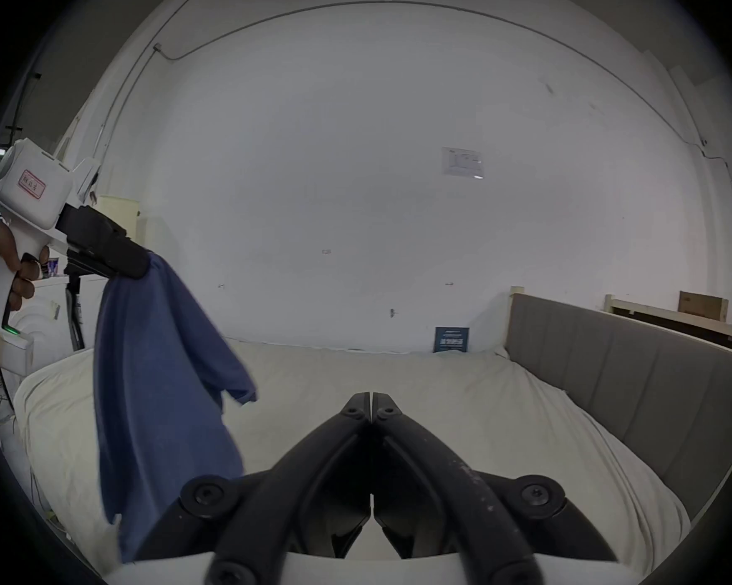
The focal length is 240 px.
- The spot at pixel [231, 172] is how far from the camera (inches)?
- 44.9 inches
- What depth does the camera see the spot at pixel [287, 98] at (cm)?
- 105.9 centimeters
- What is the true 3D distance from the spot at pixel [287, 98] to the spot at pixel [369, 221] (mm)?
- 964 millimeters
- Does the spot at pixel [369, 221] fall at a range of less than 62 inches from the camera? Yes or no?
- yes
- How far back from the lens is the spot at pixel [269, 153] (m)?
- 1.109 meters
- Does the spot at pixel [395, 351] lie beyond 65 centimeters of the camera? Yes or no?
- yes
